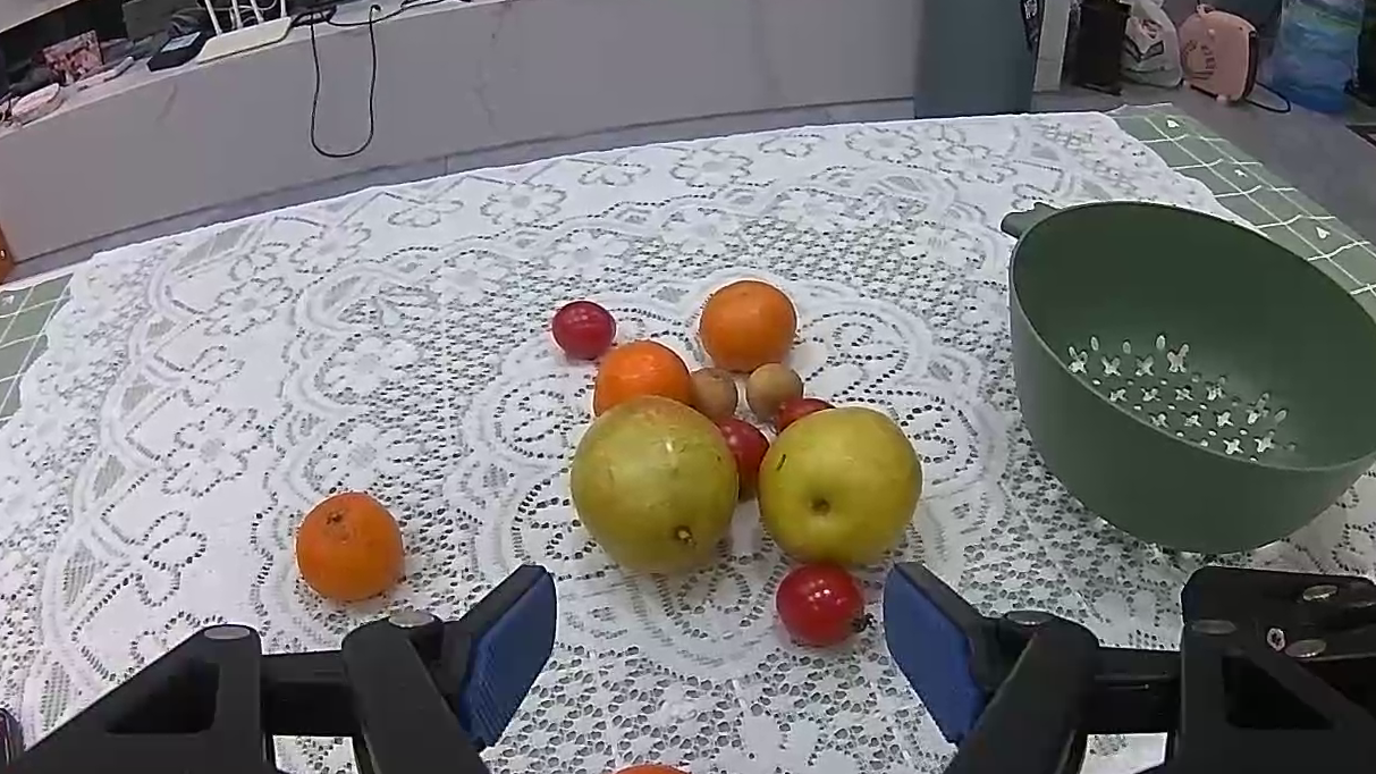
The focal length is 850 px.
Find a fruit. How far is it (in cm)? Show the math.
Position in the image: (653, 480)
Opposite edges: (578, 448), (729, 524)
Size in pixels = √((729 − 578)² + (524 − 448)²) = 169 px
Physical size ≈ 6.2 cm
Depth = focal length × physical size ÷ size in pixels = 850 × 6.2 ÷ 169 = 31.2 cm
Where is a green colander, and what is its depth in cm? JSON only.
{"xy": [1208, 393], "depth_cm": 40.5}
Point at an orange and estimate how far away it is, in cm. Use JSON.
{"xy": [351, 552], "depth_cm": 30.3}
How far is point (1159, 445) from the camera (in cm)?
27.1
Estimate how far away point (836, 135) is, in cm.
65.3
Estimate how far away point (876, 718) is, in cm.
27.9
